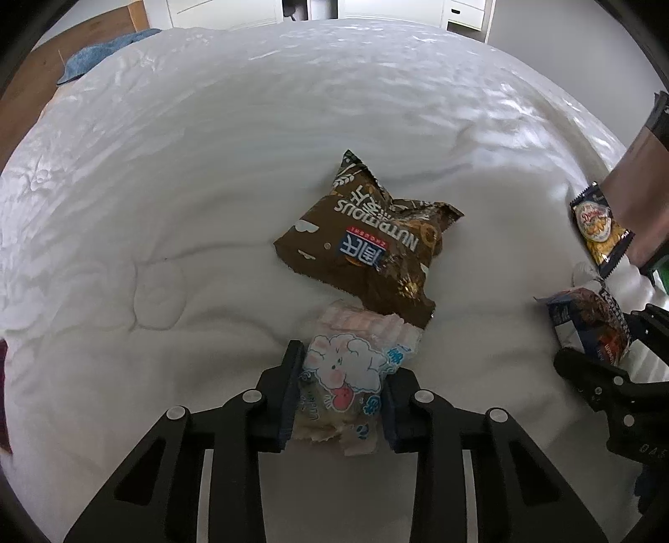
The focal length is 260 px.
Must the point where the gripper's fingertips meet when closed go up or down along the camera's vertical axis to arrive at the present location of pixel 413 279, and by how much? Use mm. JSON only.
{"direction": "up", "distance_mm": 36}

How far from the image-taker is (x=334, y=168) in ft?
0.542

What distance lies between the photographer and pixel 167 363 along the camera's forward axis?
108mm

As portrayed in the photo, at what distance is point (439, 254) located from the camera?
5.58 inches

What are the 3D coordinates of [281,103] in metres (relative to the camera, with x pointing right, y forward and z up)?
(-0.055, 0.209, 0.181)

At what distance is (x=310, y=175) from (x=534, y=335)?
0.176 meters

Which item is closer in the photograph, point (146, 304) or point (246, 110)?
point (146, 304)

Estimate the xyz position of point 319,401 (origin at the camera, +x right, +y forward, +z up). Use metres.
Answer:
(-0.007, 0.093, -0.046)

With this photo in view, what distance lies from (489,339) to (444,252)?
0.057 metres

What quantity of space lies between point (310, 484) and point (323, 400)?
0.043 meters

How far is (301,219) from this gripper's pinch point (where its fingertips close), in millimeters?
71

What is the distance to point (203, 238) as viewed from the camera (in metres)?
0.140

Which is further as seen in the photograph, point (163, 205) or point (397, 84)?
point (397, 84)

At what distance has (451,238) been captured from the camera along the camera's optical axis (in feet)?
0.480

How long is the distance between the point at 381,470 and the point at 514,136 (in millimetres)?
326

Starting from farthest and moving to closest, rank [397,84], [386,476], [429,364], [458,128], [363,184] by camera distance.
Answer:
[397,84] → [458,128] → [363,184] → [429,364] → [386,476]

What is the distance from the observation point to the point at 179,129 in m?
0.198

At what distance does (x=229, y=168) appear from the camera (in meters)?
0.165

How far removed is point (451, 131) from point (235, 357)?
0.252m

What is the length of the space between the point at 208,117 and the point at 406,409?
0.295m

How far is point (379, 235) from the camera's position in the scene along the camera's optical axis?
121 millimetres

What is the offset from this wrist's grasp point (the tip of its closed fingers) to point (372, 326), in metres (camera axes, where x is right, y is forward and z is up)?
(0.015, -0.026, 0.017)

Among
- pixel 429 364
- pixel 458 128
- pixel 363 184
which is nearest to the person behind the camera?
pixel 429 364

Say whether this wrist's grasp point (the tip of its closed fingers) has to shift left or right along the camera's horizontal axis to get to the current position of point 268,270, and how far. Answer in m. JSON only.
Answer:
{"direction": "left", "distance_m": 0.036}

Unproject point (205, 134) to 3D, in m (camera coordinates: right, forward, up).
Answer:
(-0.121, 0.187, 0.138)

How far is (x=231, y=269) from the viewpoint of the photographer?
13.2cm

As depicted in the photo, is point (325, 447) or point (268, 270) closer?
point (325, 447)
